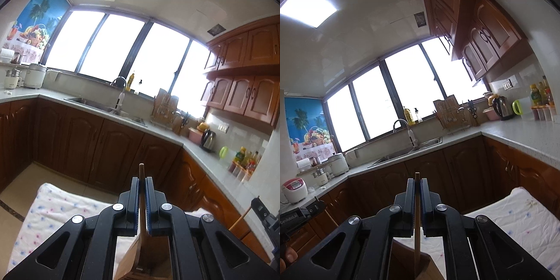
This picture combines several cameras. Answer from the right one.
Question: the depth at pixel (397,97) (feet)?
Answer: Looking through the camera, pixel (397,97) is about 5.2ft away.

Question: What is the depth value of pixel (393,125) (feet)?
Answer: In this image, the depth of pixel (393,125) is roughly 4.9ft.

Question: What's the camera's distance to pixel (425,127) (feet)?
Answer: The range from the camera to pixel (425,127) is 4.9ft.

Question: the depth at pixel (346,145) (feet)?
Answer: The z-distance from the camera to pixel (346,145) is 5.9ft.

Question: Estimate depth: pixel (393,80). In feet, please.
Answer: In camera coordinates, pixel (393,80) has a depth of 5.2ft.

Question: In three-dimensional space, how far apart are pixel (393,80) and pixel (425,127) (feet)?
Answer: The real-world distance between pixel (393,80) and pixel (425,127) is approximately 2.5ft.

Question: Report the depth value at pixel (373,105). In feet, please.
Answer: The depth at pixel (373,105) is 5.5ft.

